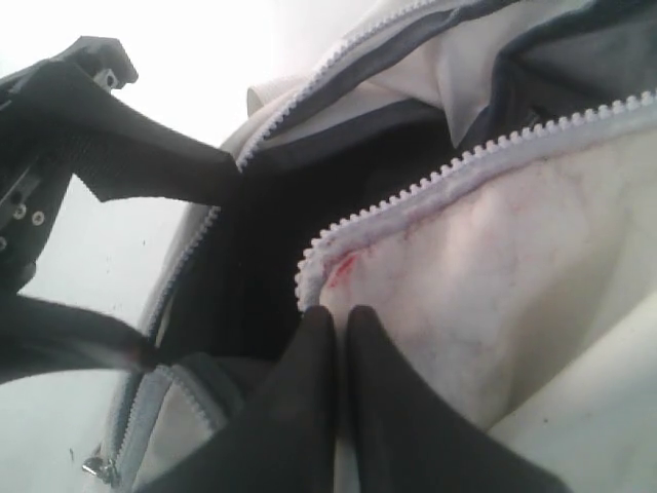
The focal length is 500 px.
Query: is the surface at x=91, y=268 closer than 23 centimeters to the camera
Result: Nope.
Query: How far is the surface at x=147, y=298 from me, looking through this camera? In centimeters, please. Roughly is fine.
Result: 39 centimeters.
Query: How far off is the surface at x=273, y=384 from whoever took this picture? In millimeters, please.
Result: 85 millimeters.
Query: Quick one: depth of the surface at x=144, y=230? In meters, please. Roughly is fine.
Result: 0.41 meters.
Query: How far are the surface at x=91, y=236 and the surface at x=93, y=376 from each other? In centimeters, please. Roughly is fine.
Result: 12 centimeters.
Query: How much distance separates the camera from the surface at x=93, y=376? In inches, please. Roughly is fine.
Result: 16 inches.
